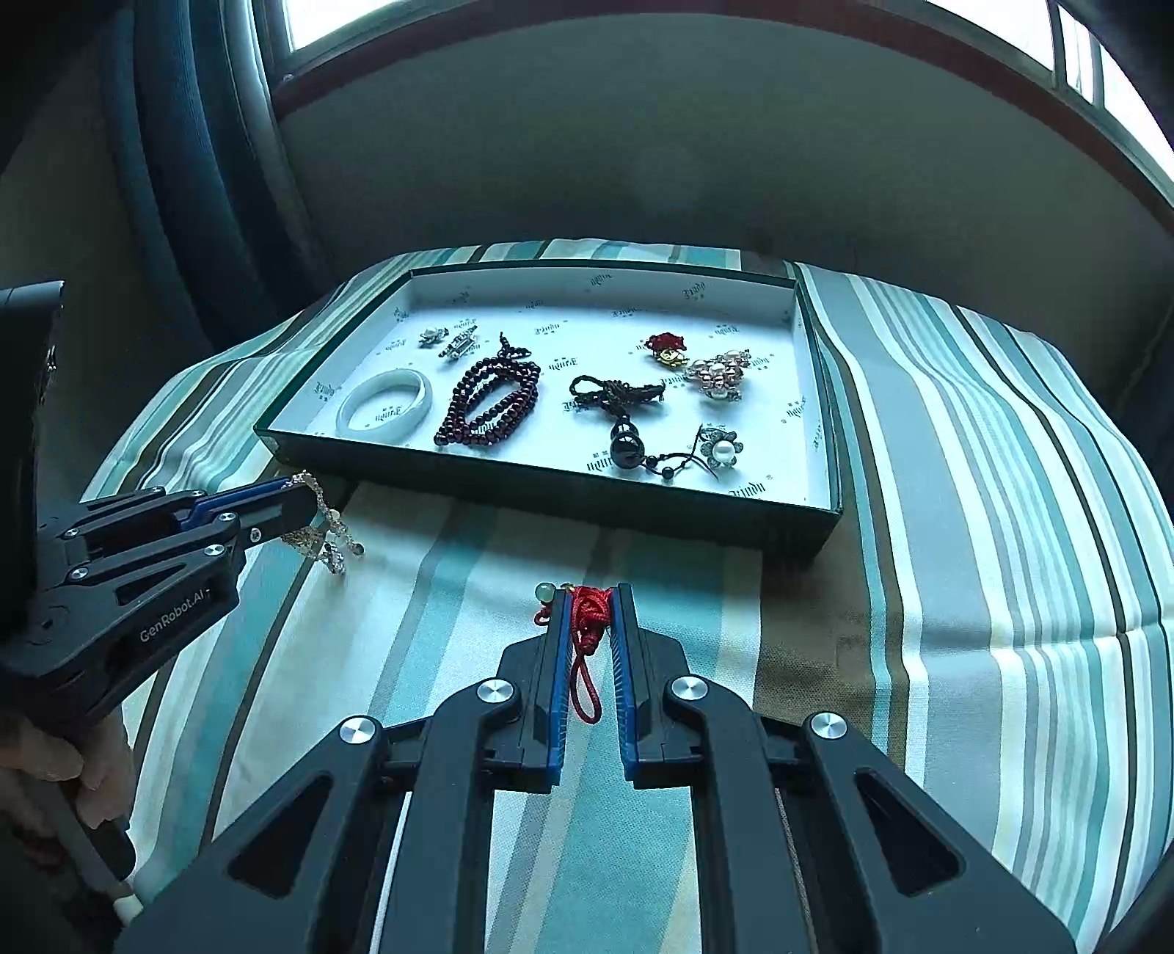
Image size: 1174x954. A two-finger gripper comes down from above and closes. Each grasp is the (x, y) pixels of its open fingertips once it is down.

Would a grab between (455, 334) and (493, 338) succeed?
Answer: Yes

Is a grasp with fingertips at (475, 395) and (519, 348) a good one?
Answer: No

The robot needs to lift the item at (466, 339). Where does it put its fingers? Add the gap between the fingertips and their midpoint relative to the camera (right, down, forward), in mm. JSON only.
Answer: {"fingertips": [[438, 368], [482, 328]], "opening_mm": 53, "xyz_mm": [-97, -106, 306]}

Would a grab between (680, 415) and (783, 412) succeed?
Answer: No

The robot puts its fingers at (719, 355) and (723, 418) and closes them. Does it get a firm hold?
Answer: Yes

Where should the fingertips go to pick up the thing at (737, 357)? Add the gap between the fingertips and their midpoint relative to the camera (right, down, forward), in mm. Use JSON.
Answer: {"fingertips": [[669, 376], [760, 390]], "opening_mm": 55, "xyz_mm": [71, -64, 254]}

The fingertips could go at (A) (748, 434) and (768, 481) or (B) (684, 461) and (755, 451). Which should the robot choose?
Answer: B

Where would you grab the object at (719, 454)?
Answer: [[688, 467], [751, 445]]

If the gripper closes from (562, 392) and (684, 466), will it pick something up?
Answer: No

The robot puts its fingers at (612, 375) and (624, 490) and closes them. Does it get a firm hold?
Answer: Yes

